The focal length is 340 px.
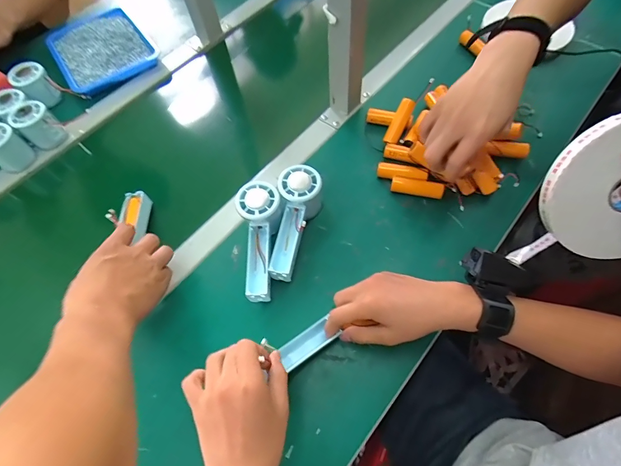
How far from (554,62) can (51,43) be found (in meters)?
0.95

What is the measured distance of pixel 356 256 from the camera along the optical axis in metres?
0.47

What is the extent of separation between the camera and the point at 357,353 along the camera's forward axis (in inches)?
16.14

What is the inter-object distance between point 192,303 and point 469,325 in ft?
1.12

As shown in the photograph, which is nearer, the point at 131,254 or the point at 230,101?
the point at 131,254

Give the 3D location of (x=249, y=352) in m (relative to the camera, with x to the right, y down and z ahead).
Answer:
(-0.056, 0.109, 0.316)

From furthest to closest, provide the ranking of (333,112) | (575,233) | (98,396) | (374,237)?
(333,112) → (374,237) → (575,233) → (98,396)

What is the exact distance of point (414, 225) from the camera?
1.574ft

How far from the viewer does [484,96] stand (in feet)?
1.23

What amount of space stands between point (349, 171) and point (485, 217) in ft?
0.67

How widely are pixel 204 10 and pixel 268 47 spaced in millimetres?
806

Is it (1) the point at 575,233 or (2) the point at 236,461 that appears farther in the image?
(1) the point at 575,233

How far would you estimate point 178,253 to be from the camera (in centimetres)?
48.9

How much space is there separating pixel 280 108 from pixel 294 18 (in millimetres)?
355

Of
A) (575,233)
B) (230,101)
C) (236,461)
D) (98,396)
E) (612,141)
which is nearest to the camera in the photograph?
(98,396)

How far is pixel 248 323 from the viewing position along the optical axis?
44.0 cm

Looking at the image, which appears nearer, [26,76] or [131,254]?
[131,254]

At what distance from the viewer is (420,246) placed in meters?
0.47

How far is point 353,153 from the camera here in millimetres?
544

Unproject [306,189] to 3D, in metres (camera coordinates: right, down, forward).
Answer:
(-0.006, -0.057, 0.452)

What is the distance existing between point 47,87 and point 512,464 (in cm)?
88.3

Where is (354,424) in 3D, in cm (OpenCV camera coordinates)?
(4.8, 21.2, 38.2)

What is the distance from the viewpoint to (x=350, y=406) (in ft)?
1.28
